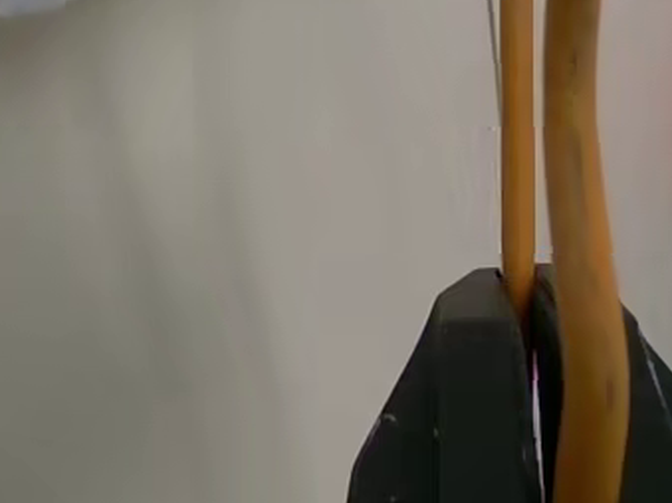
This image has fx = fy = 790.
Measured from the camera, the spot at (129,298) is 7.6 inches away.
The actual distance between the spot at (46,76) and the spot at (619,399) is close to 5.9 inches.
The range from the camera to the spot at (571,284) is 2.3 inches.
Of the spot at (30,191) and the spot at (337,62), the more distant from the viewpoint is the spot at (337,62).
